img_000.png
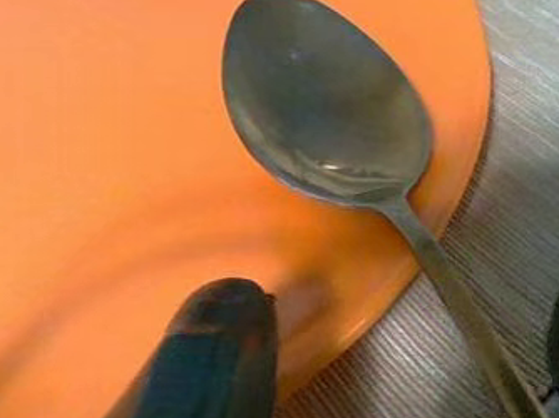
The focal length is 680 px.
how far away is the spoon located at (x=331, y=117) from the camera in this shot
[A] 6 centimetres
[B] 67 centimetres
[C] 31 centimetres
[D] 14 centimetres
D
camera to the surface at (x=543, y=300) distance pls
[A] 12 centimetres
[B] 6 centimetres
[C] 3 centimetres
A
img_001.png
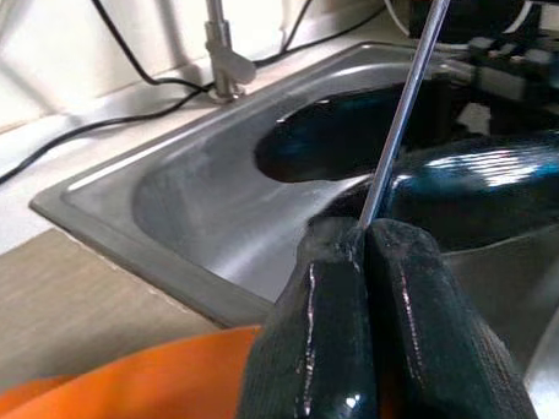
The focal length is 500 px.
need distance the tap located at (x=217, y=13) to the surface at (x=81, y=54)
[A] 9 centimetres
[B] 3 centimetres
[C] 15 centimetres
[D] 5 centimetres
C
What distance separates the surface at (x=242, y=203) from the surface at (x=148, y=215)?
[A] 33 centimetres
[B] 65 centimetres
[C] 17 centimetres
C
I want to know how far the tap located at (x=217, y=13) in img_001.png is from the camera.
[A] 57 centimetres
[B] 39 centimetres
A
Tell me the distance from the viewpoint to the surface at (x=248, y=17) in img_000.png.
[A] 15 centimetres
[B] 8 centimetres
A
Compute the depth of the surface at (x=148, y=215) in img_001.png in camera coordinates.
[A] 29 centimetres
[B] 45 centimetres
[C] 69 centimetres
B
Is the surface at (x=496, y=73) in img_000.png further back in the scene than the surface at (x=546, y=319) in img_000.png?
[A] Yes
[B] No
A
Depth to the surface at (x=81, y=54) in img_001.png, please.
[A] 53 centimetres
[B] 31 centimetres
A
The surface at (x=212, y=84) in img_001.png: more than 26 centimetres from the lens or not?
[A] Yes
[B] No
A
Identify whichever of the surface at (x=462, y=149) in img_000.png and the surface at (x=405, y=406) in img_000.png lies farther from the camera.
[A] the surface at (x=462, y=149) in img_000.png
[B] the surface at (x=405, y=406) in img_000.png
A
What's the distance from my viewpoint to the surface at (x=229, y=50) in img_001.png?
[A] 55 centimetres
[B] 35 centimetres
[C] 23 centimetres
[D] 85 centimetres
A
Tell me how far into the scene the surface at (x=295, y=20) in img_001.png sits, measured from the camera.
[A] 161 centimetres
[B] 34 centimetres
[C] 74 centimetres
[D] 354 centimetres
C
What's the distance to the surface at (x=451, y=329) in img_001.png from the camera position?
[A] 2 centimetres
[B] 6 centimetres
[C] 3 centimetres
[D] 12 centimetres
B
